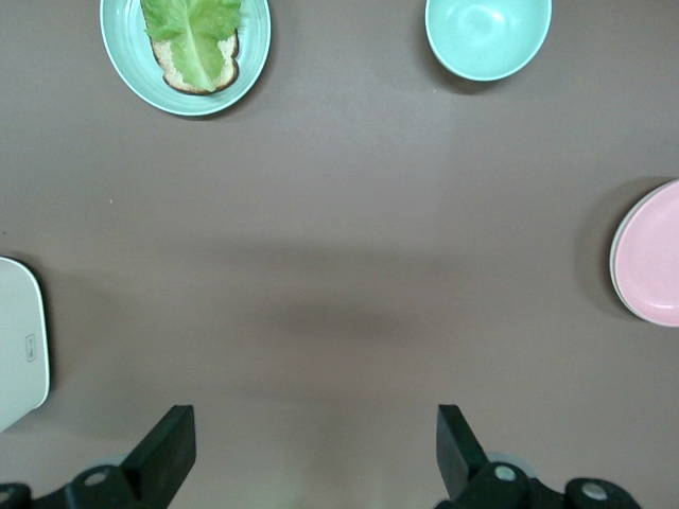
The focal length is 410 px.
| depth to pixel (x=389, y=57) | 0.497 m |
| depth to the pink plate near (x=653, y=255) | 0.527 m |
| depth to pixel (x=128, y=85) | 0.489 m |
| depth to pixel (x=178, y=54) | 0.476 m |
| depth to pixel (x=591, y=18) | 0.480 m |
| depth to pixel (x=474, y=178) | 0.525 m |
